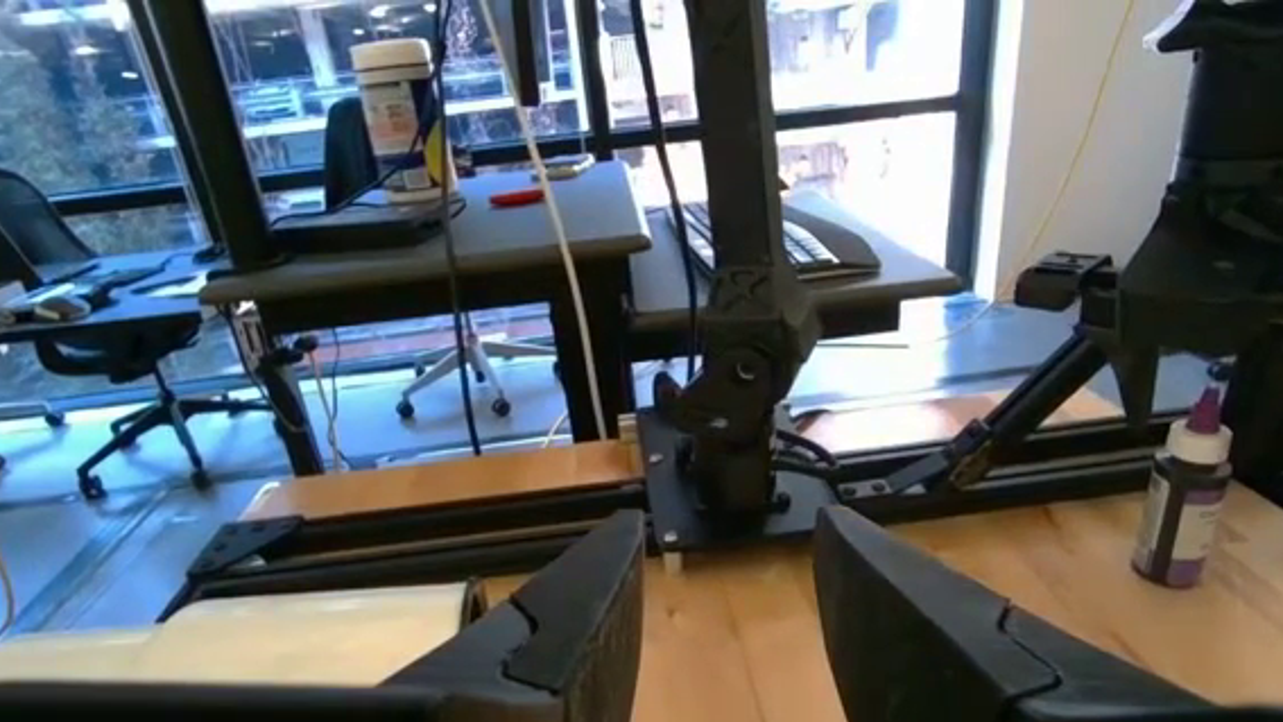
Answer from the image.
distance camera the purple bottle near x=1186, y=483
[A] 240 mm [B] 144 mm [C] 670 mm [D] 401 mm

D

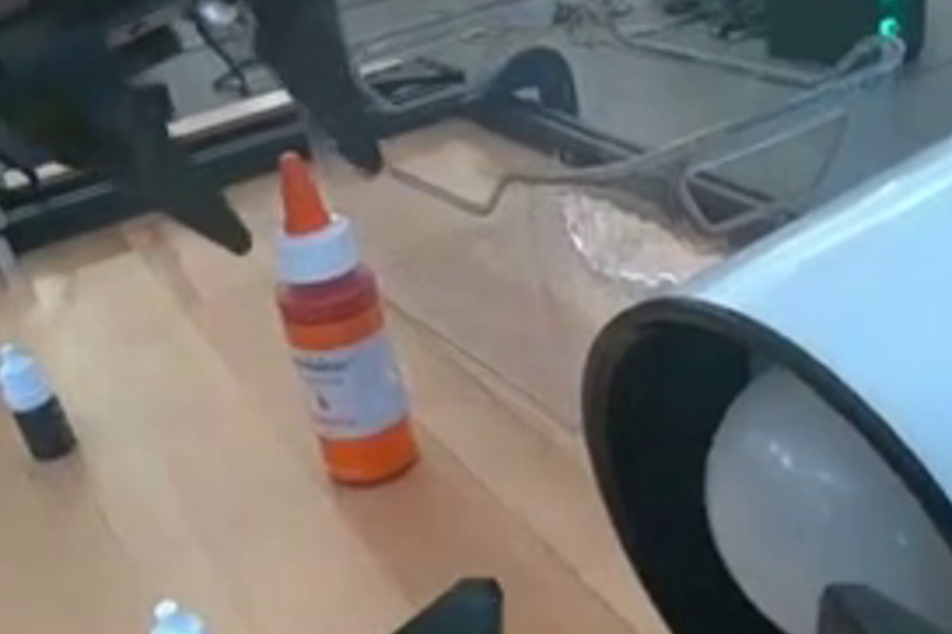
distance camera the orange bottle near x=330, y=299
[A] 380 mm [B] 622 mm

A

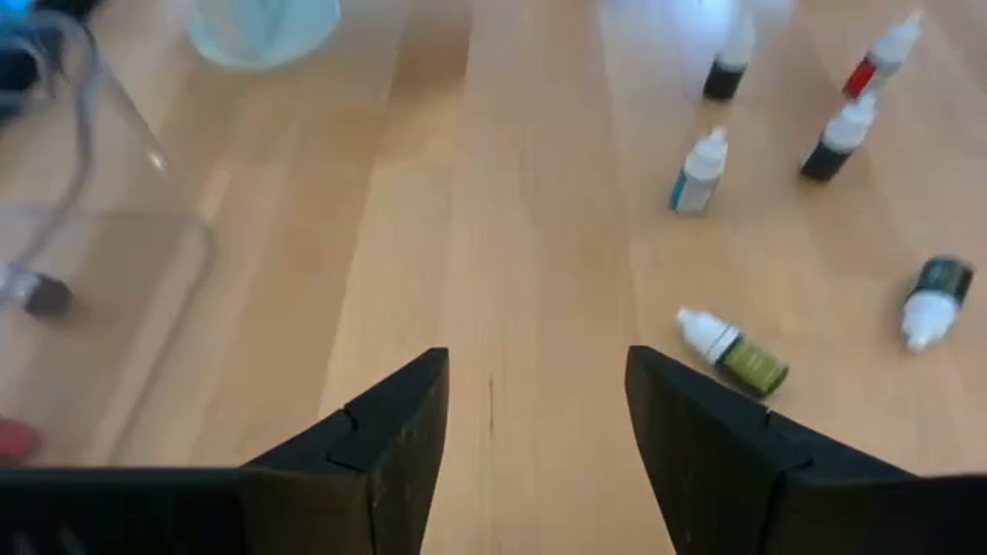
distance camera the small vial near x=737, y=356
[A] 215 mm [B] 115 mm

A

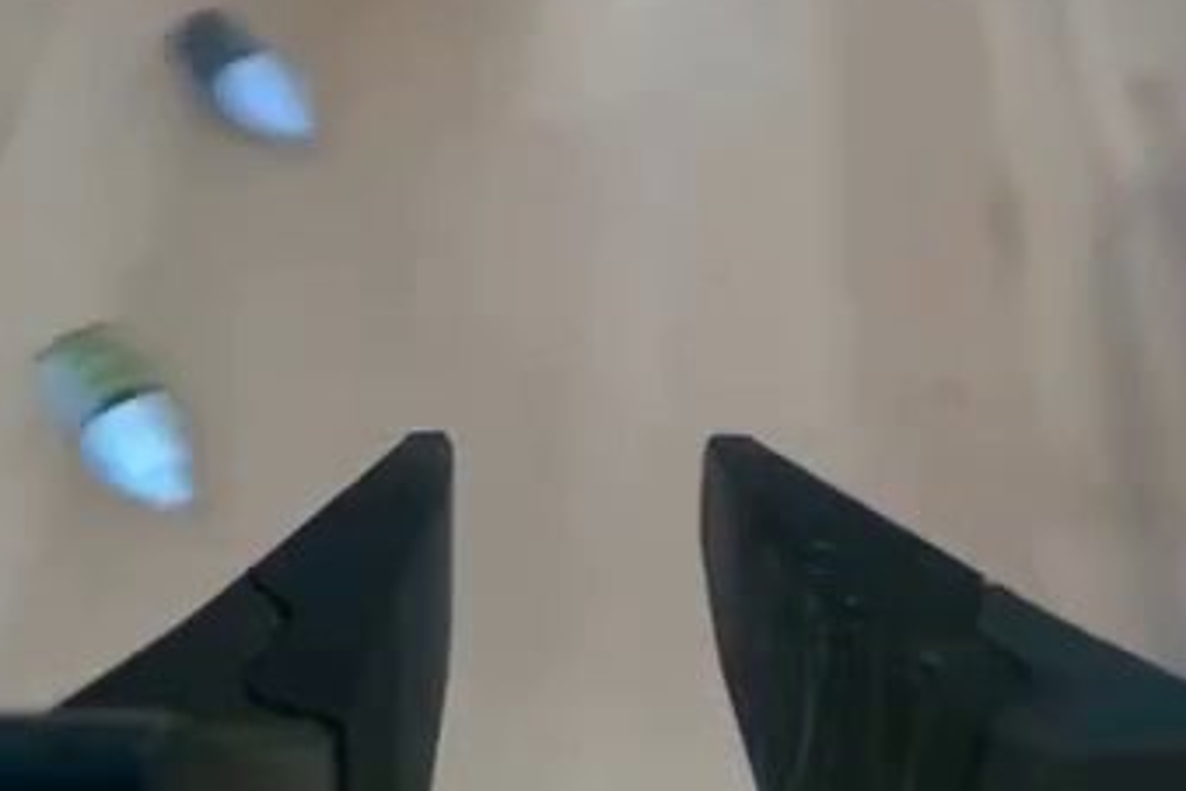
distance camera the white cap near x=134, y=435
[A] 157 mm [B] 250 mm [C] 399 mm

B

